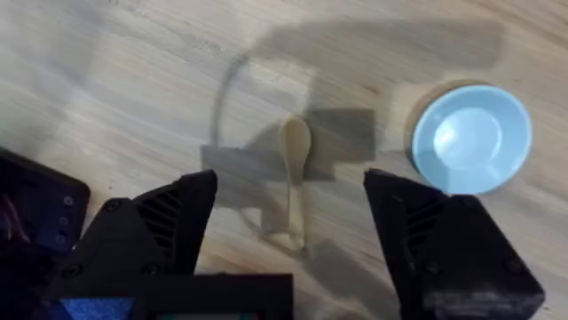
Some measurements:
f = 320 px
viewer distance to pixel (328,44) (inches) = 9.0
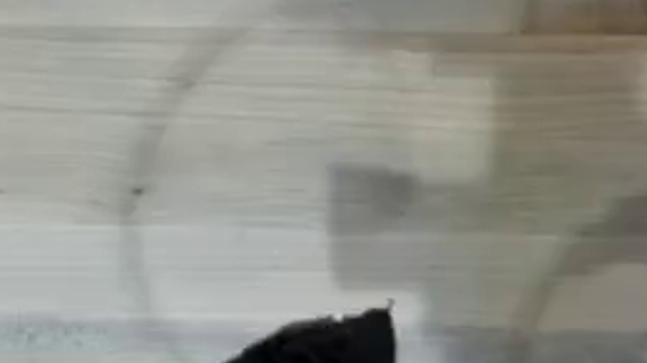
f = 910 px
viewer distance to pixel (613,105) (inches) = 16.1
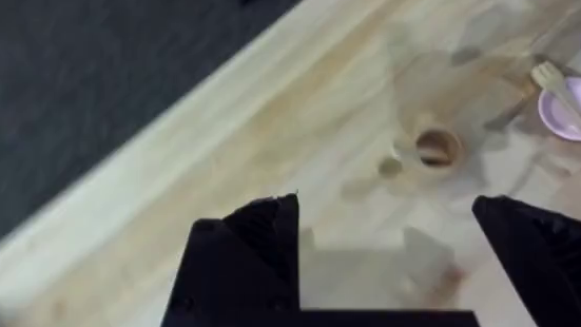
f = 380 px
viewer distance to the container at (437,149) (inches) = 16.8
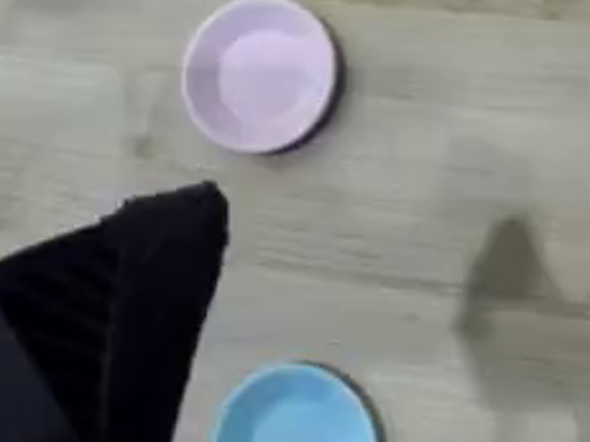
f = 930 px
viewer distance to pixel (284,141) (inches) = 17.9
